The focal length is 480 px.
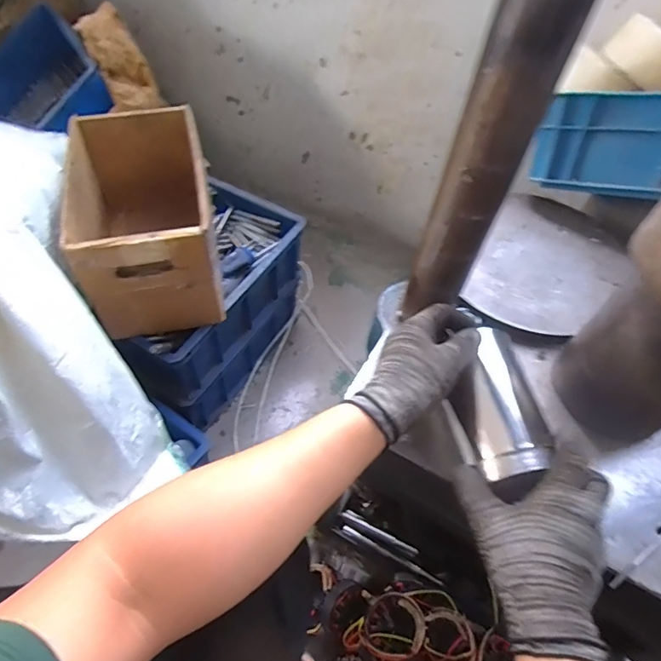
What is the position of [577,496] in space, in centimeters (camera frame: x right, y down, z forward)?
(20.1, 13.6, 39.5)

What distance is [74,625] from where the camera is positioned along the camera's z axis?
272 mm

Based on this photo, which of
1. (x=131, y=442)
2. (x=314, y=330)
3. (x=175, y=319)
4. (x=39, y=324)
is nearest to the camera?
(x=39, y=324)

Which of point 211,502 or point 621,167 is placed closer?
point 211,502

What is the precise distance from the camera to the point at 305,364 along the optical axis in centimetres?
108.1

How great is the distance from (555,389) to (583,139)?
348 mm

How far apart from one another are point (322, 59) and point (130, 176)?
0.506 m

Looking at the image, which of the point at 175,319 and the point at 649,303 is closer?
the point at 649,303

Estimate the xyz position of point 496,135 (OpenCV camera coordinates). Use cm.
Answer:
(13.3, -15.7, 40.0)

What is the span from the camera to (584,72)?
0.762m

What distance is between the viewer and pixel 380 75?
1.054m

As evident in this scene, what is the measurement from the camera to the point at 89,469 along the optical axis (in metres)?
0.593

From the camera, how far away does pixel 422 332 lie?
1.509 ft

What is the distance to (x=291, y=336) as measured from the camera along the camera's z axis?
1.143 m

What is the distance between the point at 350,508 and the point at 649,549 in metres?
0.490

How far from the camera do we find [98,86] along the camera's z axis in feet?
3.406

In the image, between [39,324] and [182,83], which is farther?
[182,83]

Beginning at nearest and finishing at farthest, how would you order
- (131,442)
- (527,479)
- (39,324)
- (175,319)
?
(527,479)
(39,324)
(131,442)
(175,319)

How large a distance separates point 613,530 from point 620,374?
15.6 cm

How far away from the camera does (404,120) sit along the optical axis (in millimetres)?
1087

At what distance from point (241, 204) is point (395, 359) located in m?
0.700

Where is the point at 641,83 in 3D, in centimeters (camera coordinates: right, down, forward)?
(44.1, -34.9, 71.9)

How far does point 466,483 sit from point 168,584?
25.8 cm
